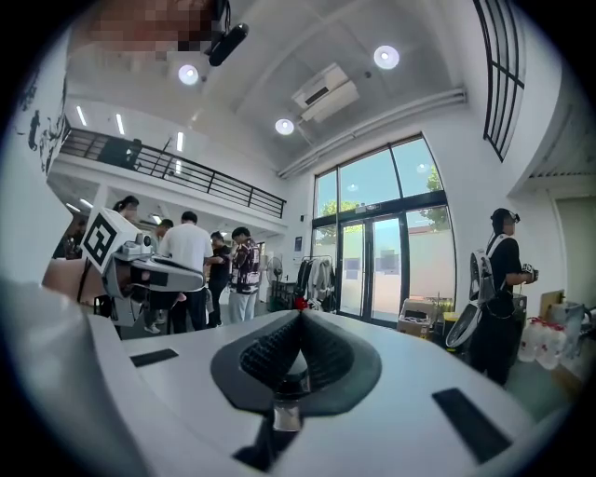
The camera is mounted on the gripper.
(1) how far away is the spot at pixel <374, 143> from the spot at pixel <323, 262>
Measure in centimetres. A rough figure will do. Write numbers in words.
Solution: Three hundred seventy-two centimetres
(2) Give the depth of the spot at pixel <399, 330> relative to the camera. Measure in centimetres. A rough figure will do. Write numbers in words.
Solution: One hundred seventy-one centimetres
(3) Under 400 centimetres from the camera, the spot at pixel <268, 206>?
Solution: Nope
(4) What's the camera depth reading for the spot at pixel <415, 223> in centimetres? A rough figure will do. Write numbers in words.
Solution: Two hundred fifty-eight centimetres
